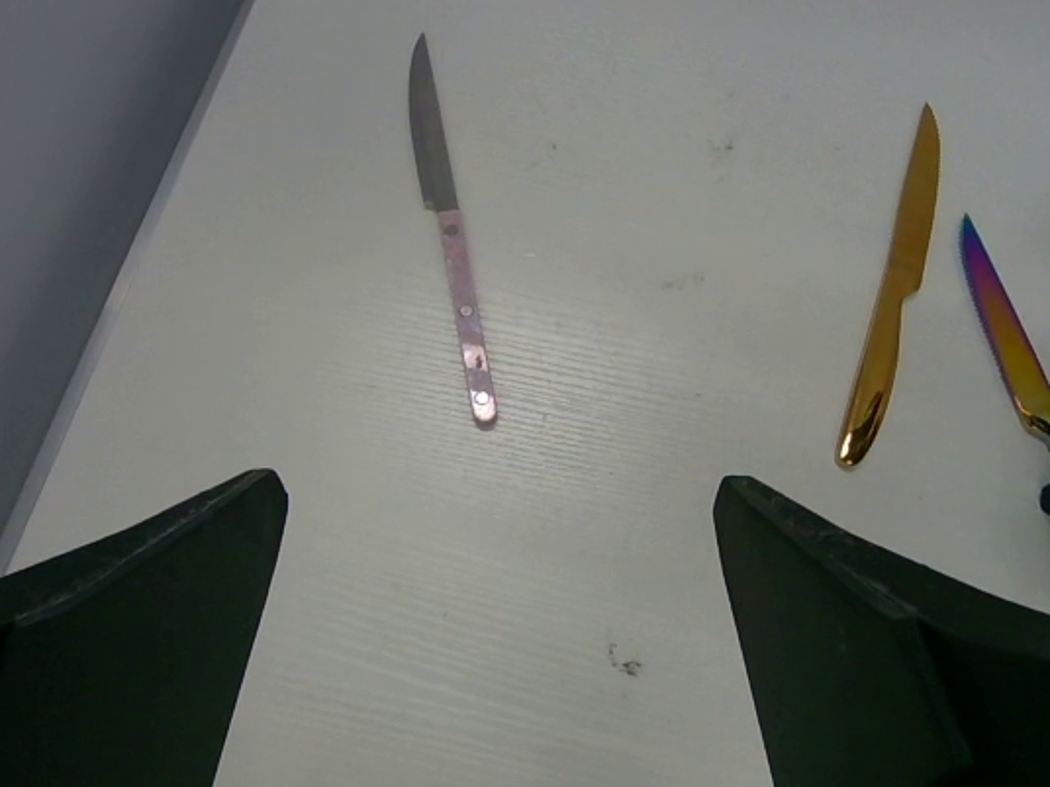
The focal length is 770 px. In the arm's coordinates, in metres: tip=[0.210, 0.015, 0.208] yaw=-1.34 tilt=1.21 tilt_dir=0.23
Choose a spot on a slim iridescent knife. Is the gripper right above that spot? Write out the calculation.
Slim iridescent knife: at (1037, 408)
Spot straight below the gripper: (515, 587)
Gap right in the image ≈ 0.249 m
Gap up in the image ≈ 0.085 m
Image right, in the arm's axes = (cos(yaw), sin(yaw)) = (cos(-1.34), sin(-1.34)) = (0.229, -0.973)
Image up, in the arm's axes = (-sin(yaw), cos(yaw)) = (0.973, 0.229)
Move = gap right × image right + gap up × image up = 0.249 × (0.229, -0.973) + 0.085 × (0.973, 0.229) = (0.140, -0.223) m
Goal = tip + move = (0.210, 0.015) + (0.140, -0.223) = (0.350, -0.208) m
Length of the move = √(0.140² + (-0.223)²) = 0.263 m
Lined up (within 0.02 m)? 0.263 ≥ 0.02, so no
